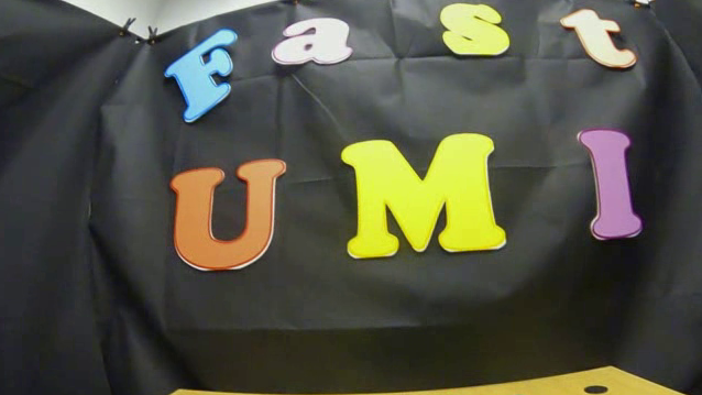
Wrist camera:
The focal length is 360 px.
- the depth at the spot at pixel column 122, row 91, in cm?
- 81.7 centimetres
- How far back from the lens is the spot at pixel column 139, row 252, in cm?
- 73.1 centimetres
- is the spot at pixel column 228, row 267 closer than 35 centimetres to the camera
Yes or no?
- no
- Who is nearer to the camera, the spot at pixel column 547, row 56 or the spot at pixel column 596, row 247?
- the spot at pixel column 596, row 247
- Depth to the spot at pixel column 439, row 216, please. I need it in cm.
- 74.3 centimetres
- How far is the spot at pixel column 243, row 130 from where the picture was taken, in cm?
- 83.0 centimetres
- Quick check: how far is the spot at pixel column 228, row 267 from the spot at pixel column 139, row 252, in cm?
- 23.9 centimetres
